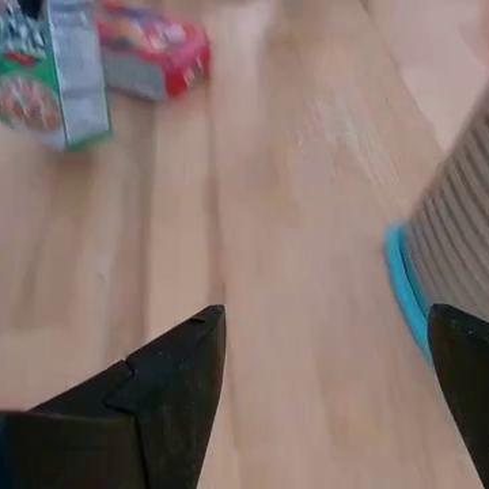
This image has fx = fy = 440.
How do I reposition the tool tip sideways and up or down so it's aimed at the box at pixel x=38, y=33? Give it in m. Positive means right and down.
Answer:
(-0.160, -0.084)
